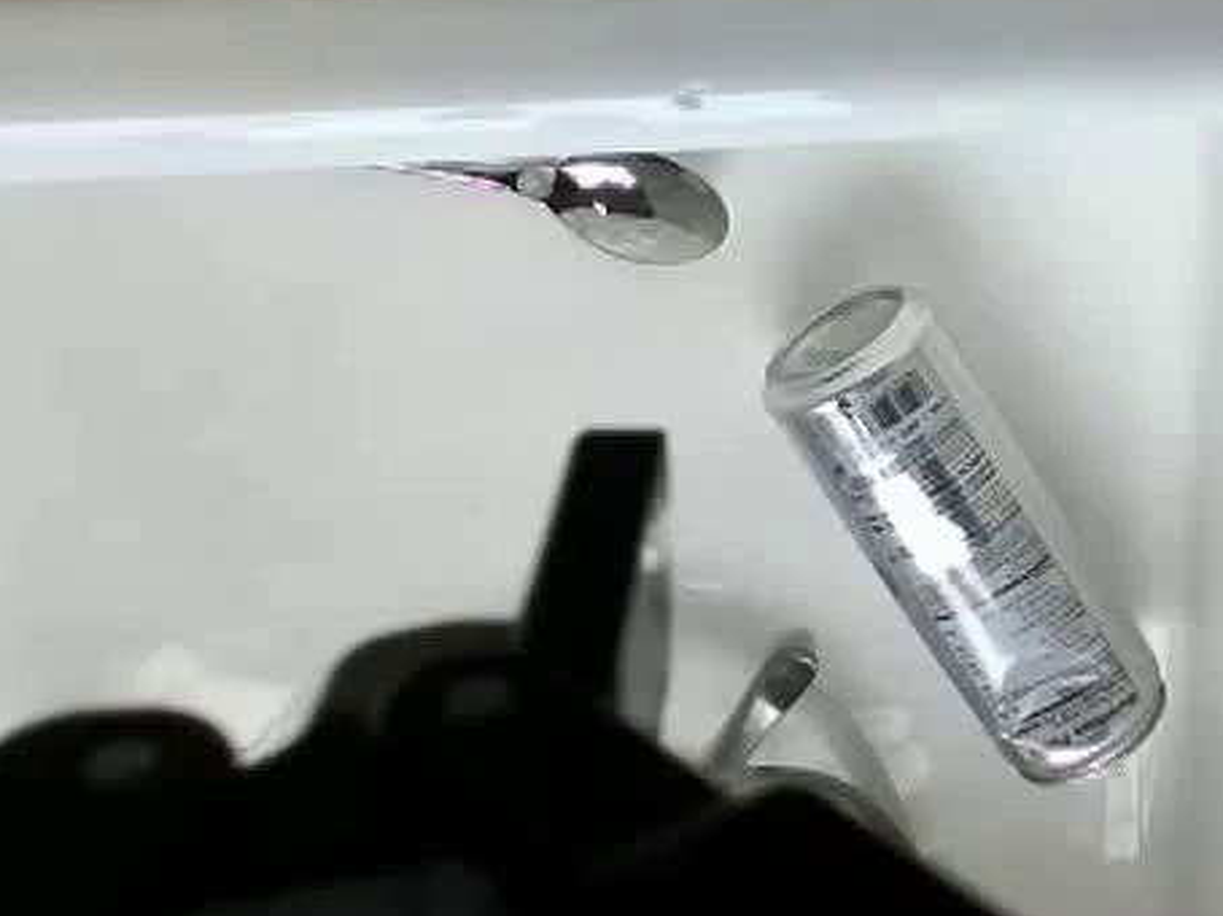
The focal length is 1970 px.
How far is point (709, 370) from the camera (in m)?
0.534
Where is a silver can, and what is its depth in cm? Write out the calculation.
Location: (968, 542)
Opposite edges: (820, 315), (1118, 767)
Apparent size = sqrt((1118 - 820)**2 + (767 - 315)**2) = 541 px
Actual size ~ 15.7 cm
Distance from the camera = focal length * actual size / apparent size = 1970 * 15.7 / 541 = 57.2 cm
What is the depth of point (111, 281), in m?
0.502
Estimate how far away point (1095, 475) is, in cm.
55.7
